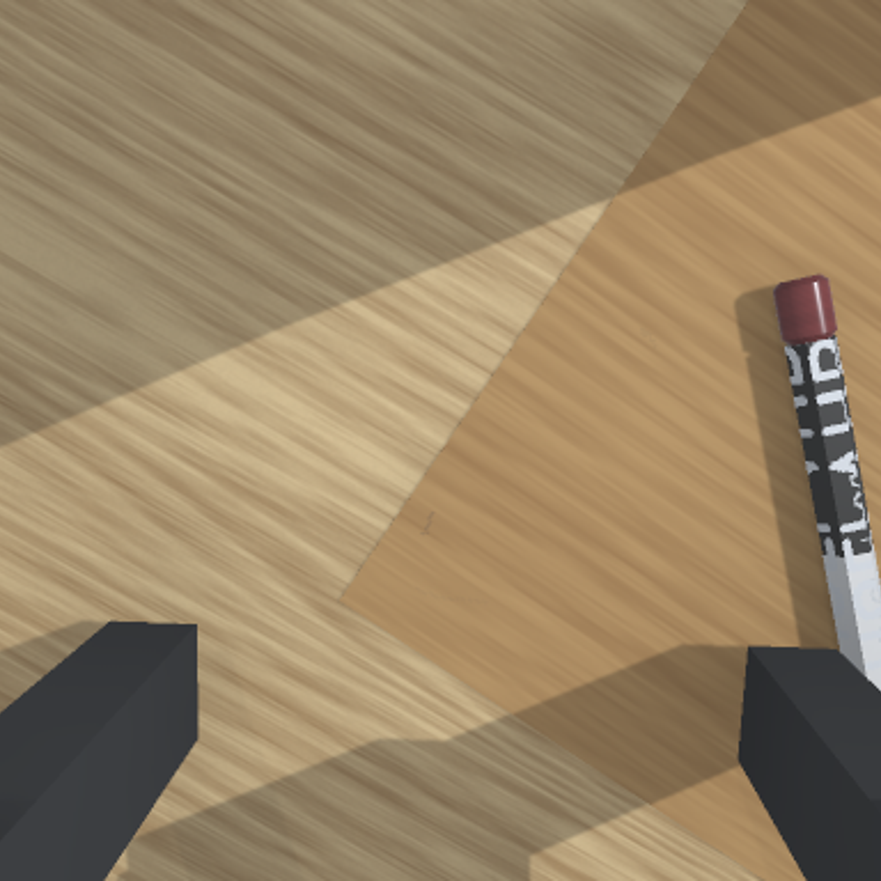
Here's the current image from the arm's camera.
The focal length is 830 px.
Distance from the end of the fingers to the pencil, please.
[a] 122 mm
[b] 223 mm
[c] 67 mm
[c]
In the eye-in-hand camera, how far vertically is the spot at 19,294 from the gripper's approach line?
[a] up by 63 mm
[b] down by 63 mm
[a]
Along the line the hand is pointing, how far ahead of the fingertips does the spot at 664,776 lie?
7 mm
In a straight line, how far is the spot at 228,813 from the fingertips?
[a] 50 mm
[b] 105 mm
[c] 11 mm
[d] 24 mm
[a]
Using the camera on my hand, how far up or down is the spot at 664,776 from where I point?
down by 19 mm
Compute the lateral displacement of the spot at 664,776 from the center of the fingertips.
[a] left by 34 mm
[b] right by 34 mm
[b]
